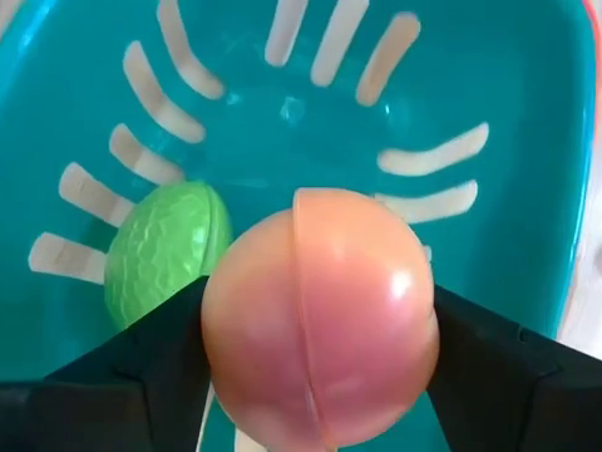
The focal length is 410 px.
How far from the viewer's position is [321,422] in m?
0.075

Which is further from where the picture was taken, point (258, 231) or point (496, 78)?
point (496, 78)

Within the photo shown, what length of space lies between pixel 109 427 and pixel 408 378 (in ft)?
0.173

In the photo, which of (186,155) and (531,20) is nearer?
(531,20)

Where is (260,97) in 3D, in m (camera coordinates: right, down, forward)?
(-0.022, -0.068, 0.216)

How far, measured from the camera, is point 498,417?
0.230 feet

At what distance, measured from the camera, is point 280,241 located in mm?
79

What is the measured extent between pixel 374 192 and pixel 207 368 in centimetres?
15.0

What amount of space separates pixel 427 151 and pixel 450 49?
4.9 centimetres

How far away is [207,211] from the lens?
157 mm

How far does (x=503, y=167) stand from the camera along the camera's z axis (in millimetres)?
150

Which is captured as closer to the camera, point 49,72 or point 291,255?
point 291,255

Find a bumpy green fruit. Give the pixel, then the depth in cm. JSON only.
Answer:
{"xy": [168, 246], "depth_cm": 14.7}

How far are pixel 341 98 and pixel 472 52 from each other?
0.069m

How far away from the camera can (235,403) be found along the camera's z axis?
79 millimetres

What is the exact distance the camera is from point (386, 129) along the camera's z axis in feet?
0.731

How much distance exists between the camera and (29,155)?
11.3 cm

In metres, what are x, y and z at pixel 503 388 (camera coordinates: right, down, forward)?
(0.034, 0.027, 0.069)
